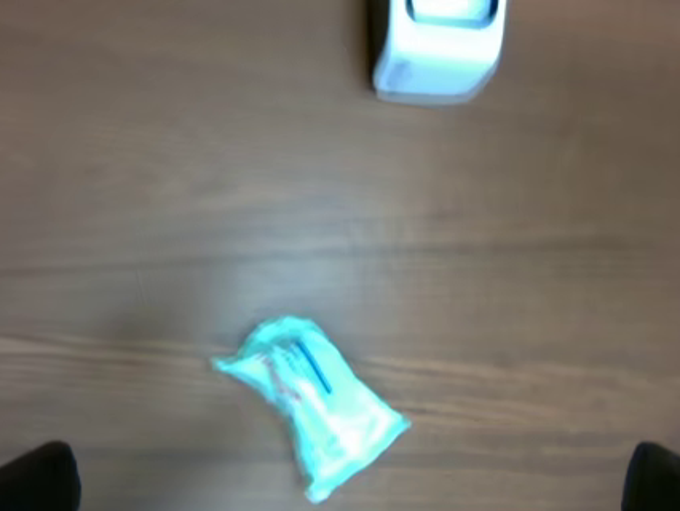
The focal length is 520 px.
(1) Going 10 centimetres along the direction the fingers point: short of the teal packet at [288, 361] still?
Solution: yes
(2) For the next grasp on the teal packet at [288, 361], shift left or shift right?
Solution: left
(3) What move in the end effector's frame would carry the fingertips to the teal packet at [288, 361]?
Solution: 3.6 centimetres left, 12.4 centimetres down and 21.9 centimetres forward
